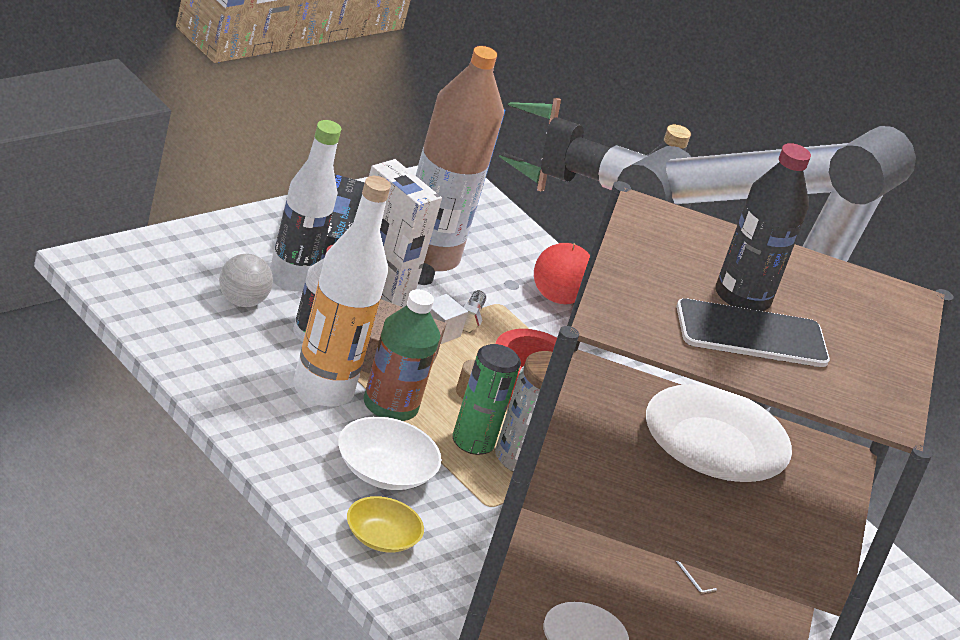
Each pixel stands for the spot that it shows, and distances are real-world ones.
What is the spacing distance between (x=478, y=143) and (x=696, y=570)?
637 mm

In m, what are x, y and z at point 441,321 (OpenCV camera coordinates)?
(-0.048, 0.002, 3.265)

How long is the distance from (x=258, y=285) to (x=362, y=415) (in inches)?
8.68

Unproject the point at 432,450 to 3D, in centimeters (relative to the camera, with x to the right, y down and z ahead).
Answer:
(-5.6, 15.4, 309.7)

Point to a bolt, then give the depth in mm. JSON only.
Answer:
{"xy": [474, 310], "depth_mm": 3339}

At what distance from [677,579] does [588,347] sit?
0.449 m

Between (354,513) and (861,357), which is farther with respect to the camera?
(354,513)

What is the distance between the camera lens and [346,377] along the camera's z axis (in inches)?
123.69

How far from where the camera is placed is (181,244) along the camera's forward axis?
3.358 metres

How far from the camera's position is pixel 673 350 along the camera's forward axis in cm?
262.2

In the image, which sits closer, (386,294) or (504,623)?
(504,623)

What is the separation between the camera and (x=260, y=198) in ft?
16.265

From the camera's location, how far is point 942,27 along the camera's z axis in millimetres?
6263

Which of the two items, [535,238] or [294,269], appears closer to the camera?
[294,269]

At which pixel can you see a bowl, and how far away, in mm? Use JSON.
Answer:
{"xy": [389, 453], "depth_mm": 3110}

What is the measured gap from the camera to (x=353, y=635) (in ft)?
13.272

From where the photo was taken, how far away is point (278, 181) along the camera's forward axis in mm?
5020

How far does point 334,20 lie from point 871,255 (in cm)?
120.8

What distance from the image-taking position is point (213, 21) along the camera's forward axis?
207.74 inches
